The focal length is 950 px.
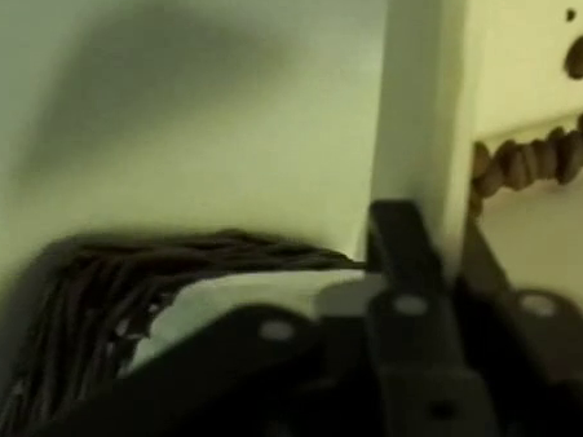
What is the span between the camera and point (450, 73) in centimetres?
14.3

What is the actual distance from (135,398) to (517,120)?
13.8cm

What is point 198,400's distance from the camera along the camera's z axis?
0.106m

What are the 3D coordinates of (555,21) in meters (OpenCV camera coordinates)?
(0.058, -0.044, 0.212)

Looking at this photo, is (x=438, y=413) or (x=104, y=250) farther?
(x=104, y=250)

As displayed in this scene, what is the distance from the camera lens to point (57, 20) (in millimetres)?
237

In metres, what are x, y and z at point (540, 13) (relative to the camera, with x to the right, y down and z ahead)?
(0.054, -0.045, 0.208)

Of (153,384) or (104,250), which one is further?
(104,250)

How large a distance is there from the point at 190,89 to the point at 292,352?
0.608ft

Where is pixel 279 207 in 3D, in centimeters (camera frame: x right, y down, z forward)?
(-0.5, -0.4, 36.3)

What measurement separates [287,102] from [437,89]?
7.60 inches

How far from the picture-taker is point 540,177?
0.227 meters

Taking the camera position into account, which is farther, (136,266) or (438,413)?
(136,266)

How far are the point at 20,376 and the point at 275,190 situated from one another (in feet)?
0.408

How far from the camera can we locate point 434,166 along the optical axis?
0.150 m

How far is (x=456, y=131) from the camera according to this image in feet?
0.479

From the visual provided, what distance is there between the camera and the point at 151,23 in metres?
0.264

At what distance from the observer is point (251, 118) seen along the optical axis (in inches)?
12.68

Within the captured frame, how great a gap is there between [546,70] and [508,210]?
0.108 ft

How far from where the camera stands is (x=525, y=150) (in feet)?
0.730

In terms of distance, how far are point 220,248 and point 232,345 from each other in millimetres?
196
